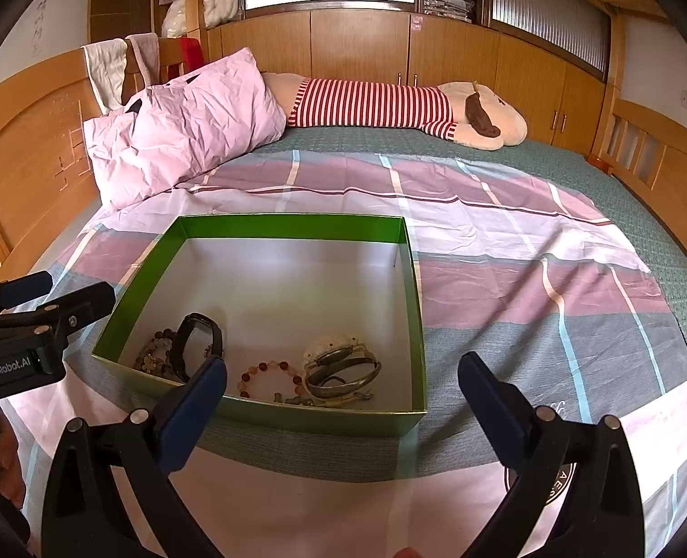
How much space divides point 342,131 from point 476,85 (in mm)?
519

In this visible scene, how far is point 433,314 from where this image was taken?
0.29 metres

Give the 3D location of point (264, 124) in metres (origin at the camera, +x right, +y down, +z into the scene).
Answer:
(-0.207, -0.404, 0.631)

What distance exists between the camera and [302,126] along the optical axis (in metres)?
0.81

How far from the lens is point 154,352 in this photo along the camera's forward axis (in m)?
0.24

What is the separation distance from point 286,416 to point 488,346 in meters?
0.21

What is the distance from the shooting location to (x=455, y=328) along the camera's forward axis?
0.902 ft

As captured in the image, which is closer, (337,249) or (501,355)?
(501,355)

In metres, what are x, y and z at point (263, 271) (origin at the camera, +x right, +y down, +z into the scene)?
(-0.099, -0.009, 0.333)

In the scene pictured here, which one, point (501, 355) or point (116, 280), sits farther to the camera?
point (116, 280)

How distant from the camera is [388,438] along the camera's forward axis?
19.9 cm

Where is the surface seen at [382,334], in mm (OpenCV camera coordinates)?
(39, 55, 271)

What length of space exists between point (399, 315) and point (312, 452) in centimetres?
15.4

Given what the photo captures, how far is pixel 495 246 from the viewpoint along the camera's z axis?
37.2 centimetres

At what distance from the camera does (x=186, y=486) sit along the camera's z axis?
0.16 meters

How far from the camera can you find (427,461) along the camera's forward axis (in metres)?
0.18

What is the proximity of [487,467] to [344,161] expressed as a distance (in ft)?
1.93

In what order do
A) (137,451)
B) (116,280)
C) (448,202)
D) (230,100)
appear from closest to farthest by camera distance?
1. (137,451)
2. (116,280)
3. (448,202)
4. (230,100)

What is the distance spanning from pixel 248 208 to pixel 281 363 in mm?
296

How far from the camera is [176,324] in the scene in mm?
275

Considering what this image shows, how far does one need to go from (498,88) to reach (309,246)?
3.797 feet

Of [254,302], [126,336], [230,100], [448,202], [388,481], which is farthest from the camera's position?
[230,100]

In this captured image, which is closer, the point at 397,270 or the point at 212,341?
the point at 212,341
